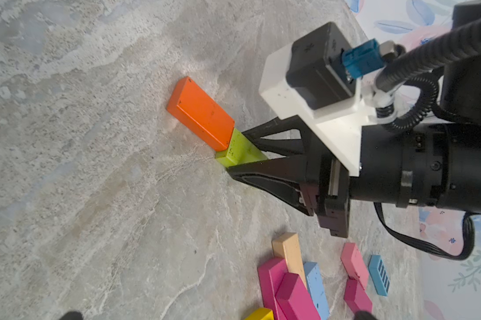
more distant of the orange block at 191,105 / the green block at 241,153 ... the green block
